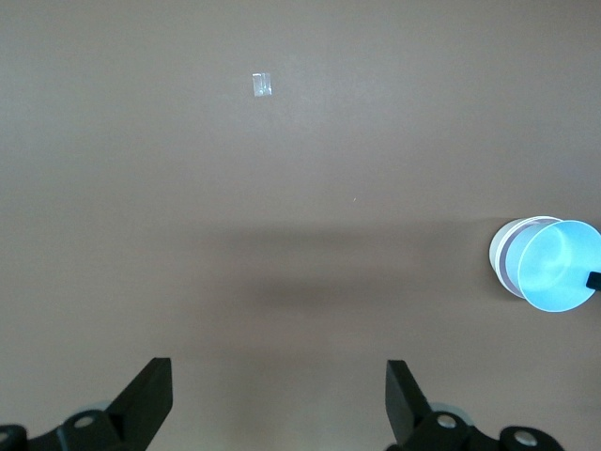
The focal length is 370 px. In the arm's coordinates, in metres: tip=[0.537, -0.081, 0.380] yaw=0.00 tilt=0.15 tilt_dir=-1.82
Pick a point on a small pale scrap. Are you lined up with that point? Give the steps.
Small pale scrap: pixel (261, 80)
Going straight down, the gripper lands at: (305, 210)
Gap right in the picture: about -0.059 m
Gap up in the picture: about 0.185 m
Picture right, in the arm's axes = (cos(yaw), sin(yaw)) = (cos(0.00), sin(0.00)) = (1.000, 0.000)
Picture up, in the arm's axes = (-sin(yaw), cos(yaw)) = (0.000, 1.000)
Move = gap right * picture right + gap up * picture up = -0.059 * (1.000, 0.000) + 0.185 * (0.000, 1.000) = (-0.059, 0.185) m
New position = tip + move = (0.537, -0.081) + (-0.059, 0.185) = (0.478, 0.104) m
Distance to move = sqrt((-0.059)^2 + 0.185^2) = 0.194 m
Lined up (within 0.02 m)? 0.194 >= 0.02, so no
